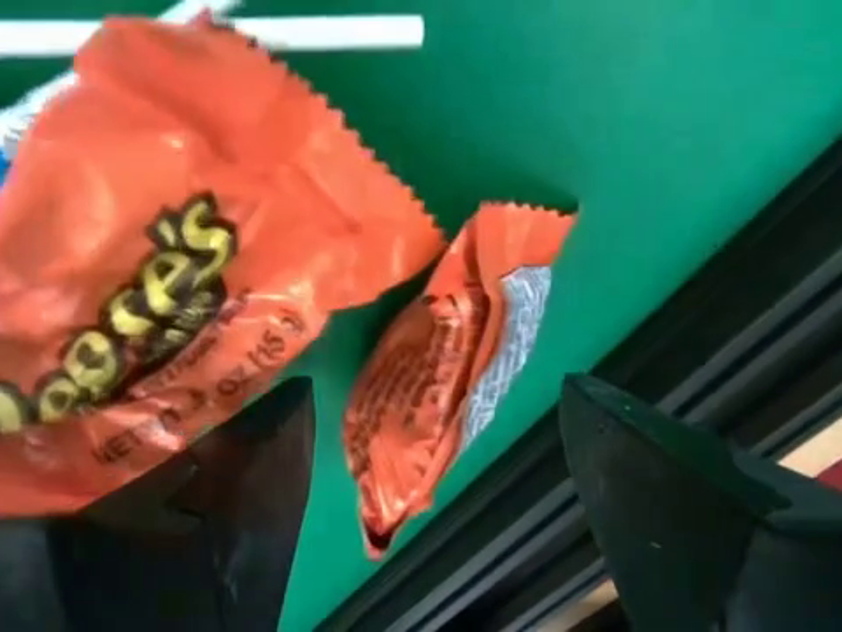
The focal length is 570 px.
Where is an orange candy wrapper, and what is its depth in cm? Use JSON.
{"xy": [449, 353], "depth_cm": 8.9}
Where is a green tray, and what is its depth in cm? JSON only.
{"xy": [649, 107], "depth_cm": 9.2}
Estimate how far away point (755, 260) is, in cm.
11.8
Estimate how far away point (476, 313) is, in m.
0.088
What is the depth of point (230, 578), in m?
0.065
